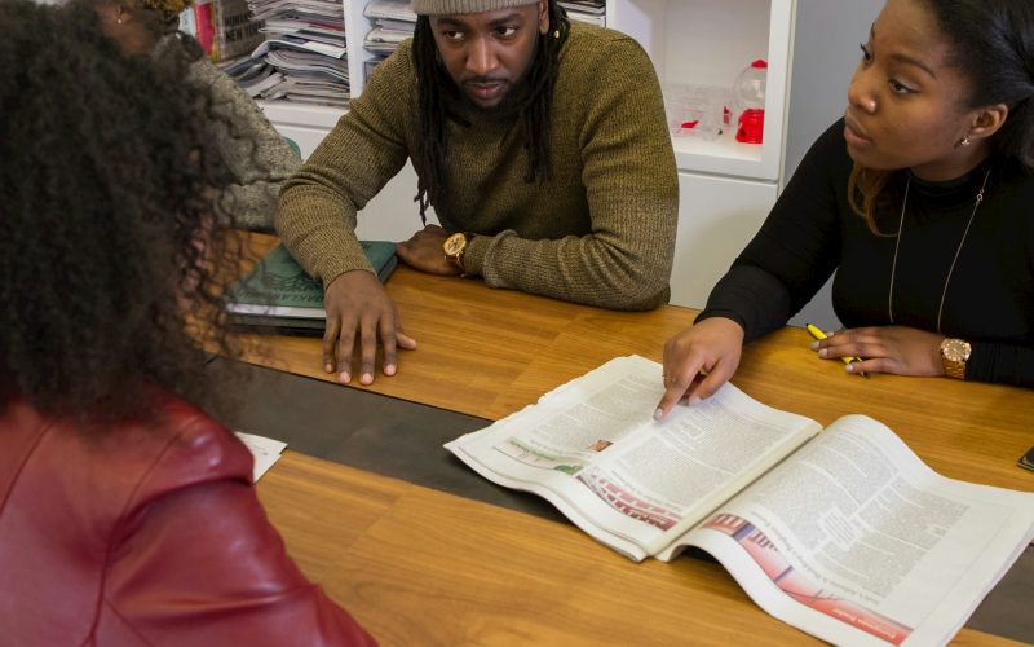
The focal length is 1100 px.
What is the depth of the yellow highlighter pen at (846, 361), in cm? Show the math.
Opposite edges: (805, 325), (867, 374)
True span parallel to the image plane: about 11.2 cm
Span in pixels = sqrt((867 - 805)^2 + (374 - 325)^2) = 79 px
Distance from the camera = focal length * true span / span in pixels = 1100 * 11.2 / 79 = 155.9 cm
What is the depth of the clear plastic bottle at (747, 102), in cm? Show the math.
Opposite edges: (755, 59), (750, 144)
True span parallel to the image plane: about 20.6 cm
Span in pixels = sqrt((755 - 750)^2 + (144 - 59)^2) = 85 px
Distance from the camera = focal length * true span / span in pixels = 1100 * 20.6 / 85 = 266.6 cm
